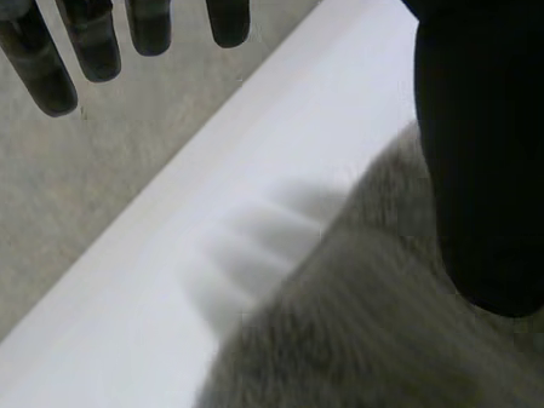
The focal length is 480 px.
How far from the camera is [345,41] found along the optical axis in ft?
1.394

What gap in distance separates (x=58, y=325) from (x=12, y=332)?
122 mm

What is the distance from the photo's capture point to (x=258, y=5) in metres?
0.561

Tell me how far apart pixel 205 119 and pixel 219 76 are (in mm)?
52

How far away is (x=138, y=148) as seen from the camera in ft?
1.750

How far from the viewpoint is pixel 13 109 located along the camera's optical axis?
475mm

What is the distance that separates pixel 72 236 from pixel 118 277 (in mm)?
150

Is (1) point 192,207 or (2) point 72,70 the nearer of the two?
(1) point 192,207

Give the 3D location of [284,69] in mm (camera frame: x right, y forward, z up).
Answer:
(12, 493, 137)

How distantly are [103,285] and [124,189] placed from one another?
14.9cm

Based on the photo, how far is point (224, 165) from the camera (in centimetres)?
41.5

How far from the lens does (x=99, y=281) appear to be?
1.407 feet

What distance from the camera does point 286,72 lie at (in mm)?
483

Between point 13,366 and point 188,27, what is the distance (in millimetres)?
397

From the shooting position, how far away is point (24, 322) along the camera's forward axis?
49.7cm

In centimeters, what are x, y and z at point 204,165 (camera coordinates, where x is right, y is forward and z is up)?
(-6.5, 45.5, 3.7)

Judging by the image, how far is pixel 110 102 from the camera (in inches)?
20.19

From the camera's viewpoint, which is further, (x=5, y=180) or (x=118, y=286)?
(x=5, y=180)

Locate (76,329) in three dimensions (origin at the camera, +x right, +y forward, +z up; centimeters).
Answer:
(-16.4, 38.6, -10.6)

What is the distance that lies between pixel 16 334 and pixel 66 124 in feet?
0.766
